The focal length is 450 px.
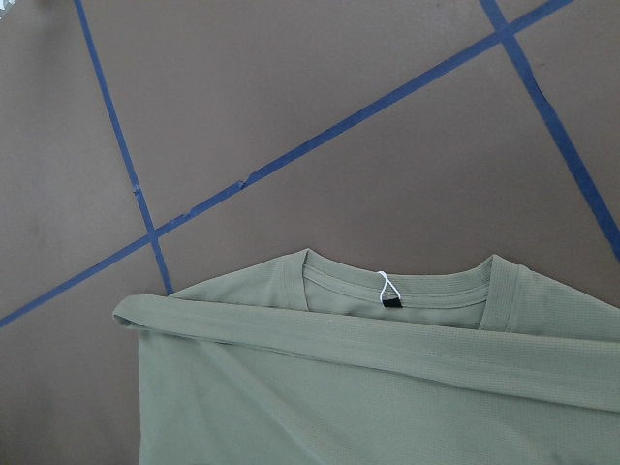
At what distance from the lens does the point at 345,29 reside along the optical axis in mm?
411

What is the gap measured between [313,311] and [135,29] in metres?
0.39

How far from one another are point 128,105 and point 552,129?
1.430 feet

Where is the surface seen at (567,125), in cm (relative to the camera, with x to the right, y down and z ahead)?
(19.2, -7.9, 33.5)

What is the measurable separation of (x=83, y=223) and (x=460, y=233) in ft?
1.40

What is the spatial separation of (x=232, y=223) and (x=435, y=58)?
24.0 centimetres

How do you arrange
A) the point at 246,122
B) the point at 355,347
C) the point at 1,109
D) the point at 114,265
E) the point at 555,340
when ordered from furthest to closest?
the point at 1,109 > the point at 114,265 > the point at 246,122 > the point at 355,347 > the point at 555,340

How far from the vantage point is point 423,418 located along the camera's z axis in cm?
36.5

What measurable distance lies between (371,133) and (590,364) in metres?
0.25

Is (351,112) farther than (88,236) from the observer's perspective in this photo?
No

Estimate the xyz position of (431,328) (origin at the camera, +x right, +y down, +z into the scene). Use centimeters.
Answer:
(9.8, 7.9, 36.3)

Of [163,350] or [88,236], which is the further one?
[88,236]

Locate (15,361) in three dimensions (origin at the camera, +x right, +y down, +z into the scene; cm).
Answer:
(-37.8, 16.7, 57.1)

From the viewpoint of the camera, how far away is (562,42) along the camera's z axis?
1.112ft

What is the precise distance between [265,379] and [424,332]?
0.16 metres

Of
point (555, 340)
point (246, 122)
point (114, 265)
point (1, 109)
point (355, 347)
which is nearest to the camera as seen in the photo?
point (555, 340)

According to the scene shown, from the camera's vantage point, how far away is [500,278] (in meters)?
0.34

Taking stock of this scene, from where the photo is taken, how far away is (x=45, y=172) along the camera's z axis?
1.860 ft

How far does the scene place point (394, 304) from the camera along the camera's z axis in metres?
0.38

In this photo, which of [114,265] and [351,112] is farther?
[114,265]

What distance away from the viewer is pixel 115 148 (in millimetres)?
519

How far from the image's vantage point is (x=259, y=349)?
1.400 feet

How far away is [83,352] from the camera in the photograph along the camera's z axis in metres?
0.52
